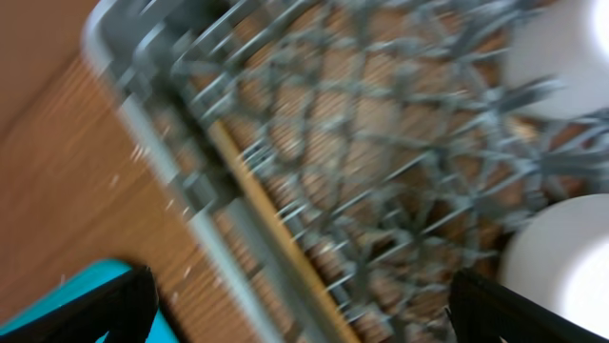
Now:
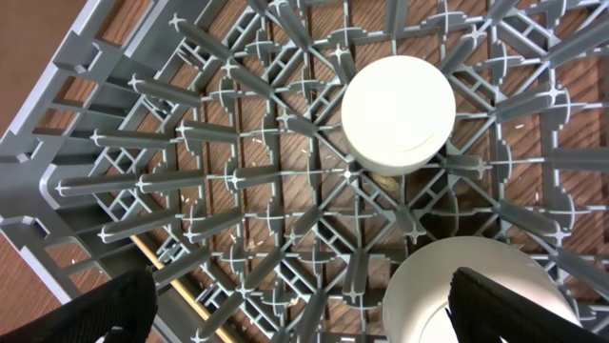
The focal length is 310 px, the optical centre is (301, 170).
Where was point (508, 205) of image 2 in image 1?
out of view
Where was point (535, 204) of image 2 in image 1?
out of view
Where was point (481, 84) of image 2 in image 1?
out of view
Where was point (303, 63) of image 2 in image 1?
out of view
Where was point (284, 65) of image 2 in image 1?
out of view
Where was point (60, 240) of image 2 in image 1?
[156, 108]
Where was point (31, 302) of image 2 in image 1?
[80, 183]
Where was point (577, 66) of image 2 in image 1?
out of view
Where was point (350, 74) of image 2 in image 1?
out of view
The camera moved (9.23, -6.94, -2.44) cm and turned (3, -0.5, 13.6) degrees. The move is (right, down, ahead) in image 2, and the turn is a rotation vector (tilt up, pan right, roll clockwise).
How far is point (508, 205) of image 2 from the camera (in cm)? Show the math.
Match in image 1: out of view, so can't triangulate
Depth ≈ 22.5 cm
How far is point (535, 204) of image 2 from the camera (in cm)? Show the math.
Match in image 1: out of view, so can't triangulate
Depth ≈ 24.5 cm
